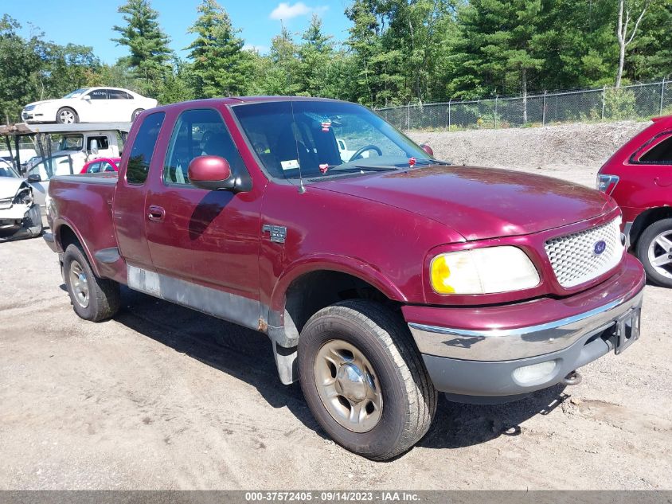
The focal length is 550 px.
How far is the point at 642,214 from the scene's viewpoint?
19.8 feet

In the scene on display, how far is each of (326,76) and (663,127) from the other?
138 feet

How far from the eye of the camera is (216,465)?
320cm

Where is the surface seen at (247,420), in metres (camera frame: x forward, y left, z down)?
(3.70, 0.60, 1.13)

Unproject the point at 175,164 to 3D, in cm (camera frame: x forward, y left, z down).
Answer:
(425, 124, -67)

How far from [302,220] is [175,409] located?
176 cm

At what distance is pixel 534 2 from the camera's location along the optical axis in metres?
36.0

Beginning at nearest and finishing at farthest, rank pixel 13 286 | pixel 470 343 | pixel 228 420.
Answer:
pixel 470 343
pixel 228 420
pixel 13 286

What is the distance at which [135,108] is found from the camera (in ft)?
73.1

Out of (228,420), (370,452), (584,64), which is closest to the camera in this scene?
(370,452)

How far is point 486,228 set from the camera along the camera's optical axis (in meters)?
2.65

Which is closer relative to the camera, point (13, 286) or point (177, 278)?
point (177, 278)

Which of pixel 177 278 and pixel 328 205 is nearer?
pixel 328 205

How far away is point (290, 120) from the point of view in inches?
155

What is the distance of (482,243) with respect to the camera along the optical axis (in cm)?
262

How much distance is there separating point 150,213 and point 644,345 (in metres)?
4.15

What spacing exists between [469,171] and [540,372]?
61.5 inches

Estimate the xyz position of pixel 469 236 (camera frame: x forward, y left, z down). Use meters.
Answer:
(2.62, -0.63, -0.08)

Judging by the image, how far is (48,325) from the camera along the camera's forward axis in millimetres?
5940

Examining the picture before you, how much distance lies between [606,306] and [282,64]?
51.7 metres

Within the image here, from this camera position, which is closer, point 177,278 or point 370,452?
point 370,452

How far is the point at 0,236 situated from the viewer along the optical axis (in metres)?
12.0

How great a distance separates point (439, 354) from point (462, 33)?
4194 cm
